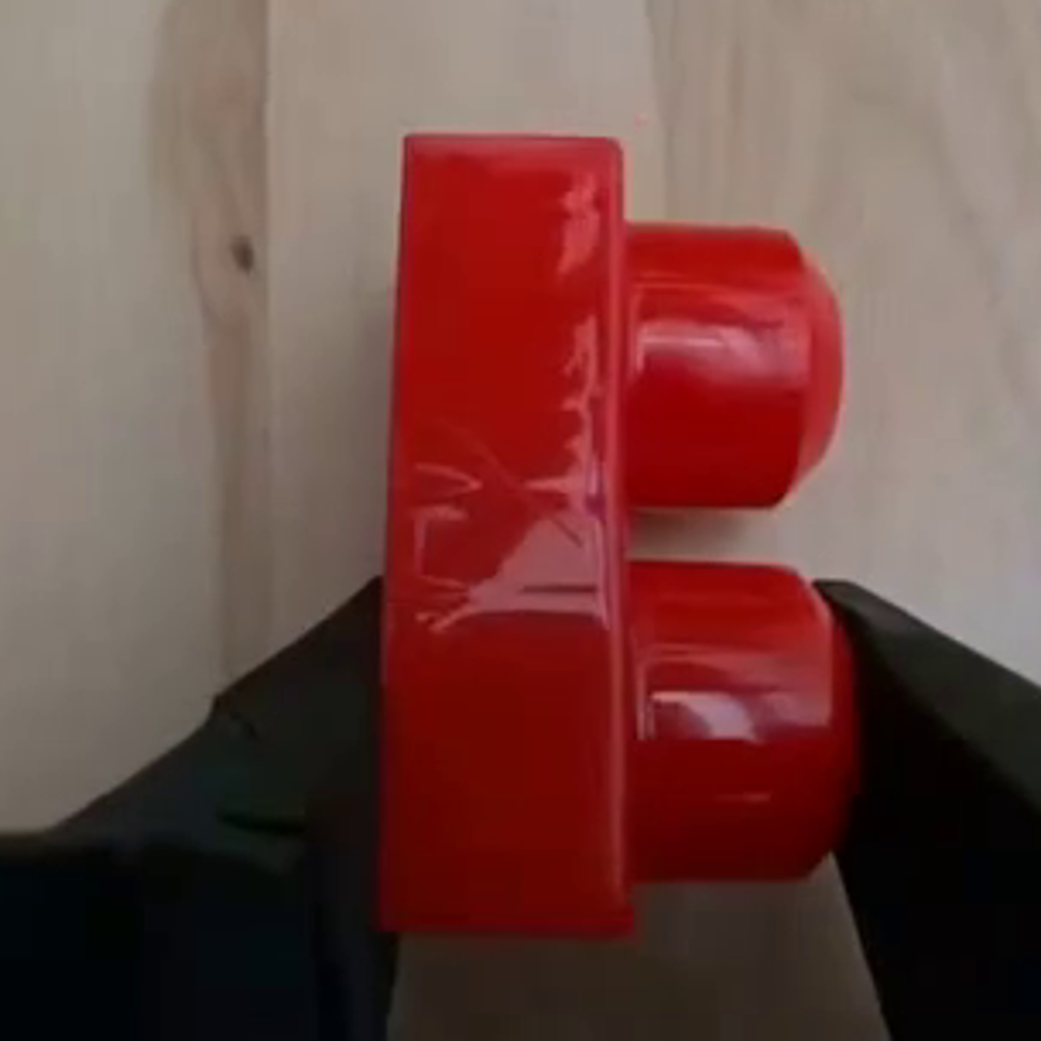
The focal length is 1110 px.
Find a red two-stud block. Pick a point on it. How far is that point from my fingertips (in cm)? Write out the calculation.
Where the fingertips would meet: at (640, 616), depth ≈ 10.9 cm
Red two-stud block: at (611, 686), depth ≈ 7.4 cm
Forward = object depth - fingertip depth = 7.4 - 10.9 = -3.5 cm
Right of the fingertips ≈ -0.5 cm
Down from the fingertips ≈ -0.1 cm
Straight-line distance = √(forward² + right² + down²) = √((-3.5)² + (-0.5)² + (-0.1)²) = 3.5 cm
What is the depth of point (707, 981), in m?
0.099
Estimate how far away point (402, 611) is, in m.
0.075
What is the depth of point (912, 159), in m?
0.121
